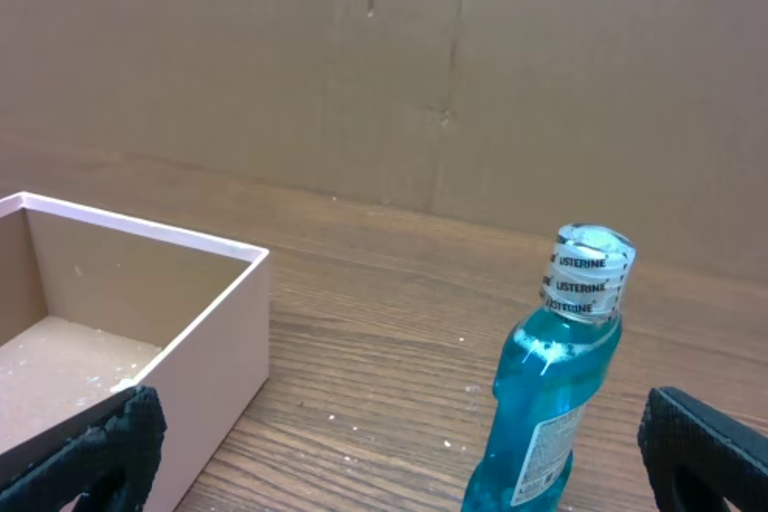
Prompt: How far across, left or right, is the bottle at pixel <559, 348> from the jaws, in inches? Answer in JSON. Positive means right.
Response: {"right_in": 2.6}

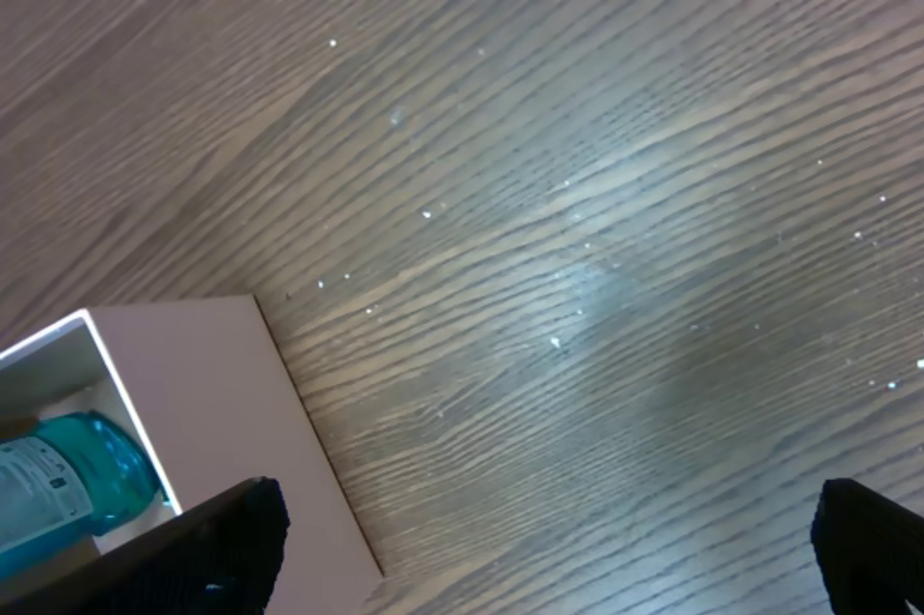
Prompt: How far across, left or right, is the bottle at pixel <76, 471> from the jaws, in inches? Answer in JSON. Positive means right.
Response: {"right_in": -10.4}

